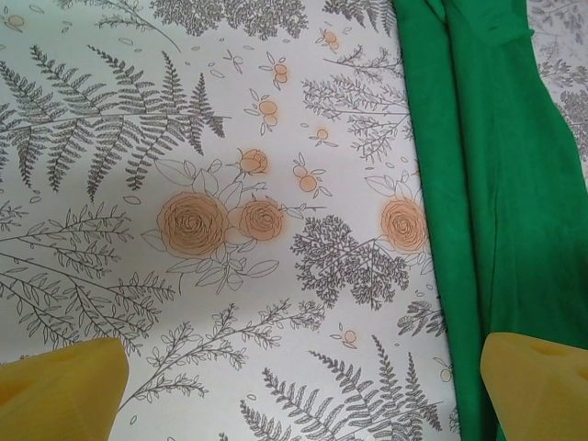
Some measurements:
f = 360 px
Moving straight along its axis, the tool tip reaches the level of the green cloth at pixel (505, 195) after 203 mm.
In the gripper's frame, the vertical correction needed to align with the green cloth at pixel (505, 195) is 36 mm down.
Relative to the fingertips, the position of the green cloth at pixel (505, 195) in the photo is higher.
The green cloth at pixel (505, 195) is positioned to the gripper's right.
